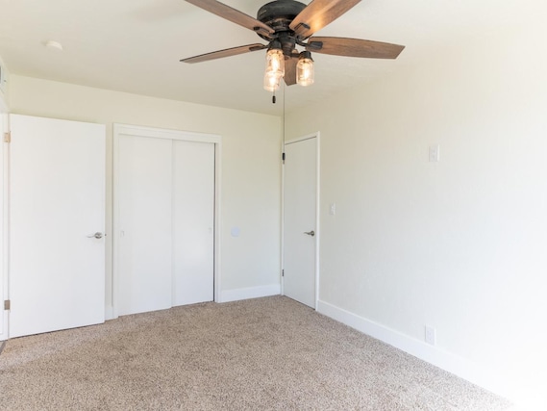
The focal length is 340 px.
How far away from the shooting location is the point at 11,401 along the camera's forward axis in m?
2.09

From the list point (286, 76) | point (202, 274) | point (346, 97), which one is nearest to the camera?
point (286, 76)

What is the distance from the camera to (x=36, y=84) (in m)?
3.22

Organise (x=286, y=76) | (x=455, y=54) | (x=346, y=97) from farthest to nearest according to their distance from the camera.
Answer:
(x=346, y=97)
(x=455, y=54)
(x=286, y=76)

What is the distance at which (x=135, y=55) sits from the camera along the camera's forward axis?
2650 millimetres

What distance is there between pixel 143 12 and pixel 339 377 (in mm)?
2700

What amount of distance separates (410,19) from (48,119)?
124 inches

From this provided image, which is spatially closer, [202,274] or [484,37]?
[484,37]

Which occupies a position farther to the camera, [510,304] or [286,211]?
[286,211]

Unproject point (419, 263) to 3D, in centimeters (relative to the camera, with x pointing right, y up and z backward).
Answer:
(118, -46, -270)

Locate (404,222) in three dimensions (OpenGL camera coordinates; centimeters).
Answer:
(110, -15, -283)

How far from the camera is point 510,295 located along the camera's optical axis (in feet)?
6.94

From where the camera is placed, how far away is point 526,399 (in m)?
2.03

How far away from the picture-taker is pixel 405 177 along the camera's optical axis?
2.82 meters

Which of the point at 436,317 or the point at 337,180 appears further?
the point at 337,180

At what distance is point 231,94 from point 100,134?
1380 mm

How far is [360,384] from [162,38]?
275 centimetres

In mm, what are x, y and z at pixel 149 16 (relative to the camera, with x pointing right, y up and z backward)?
(-763, 1159, -2086)

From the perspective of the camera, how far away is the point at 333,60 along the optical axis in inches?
105

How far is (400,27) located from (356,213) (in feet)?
5.54

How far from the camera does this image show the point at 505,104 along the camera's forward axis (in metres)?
2.15

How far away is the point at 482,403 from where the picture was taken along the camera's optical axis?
6.74 feet

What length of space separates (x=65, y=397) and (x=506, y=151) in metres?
3.19
